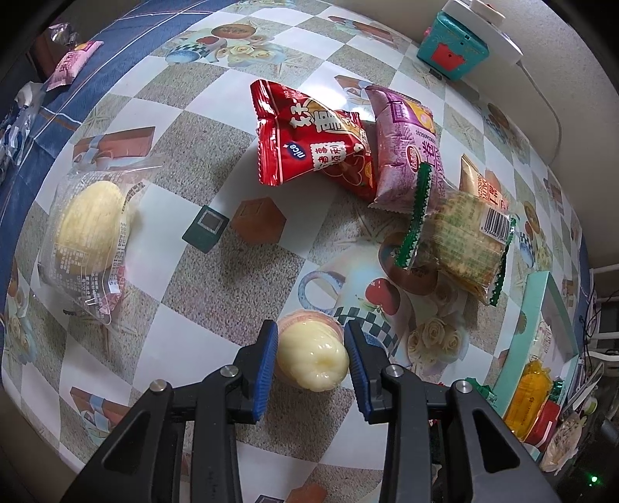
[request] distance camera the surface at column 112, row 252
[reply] 9.2 cm
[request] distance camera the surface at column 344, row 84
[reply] 16.1 cm
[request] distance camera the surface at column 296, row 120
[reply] 10.4 cm
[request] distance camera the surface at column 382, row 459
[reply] 12.8 cm
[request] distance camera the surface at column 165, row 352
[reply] 11.2 cm
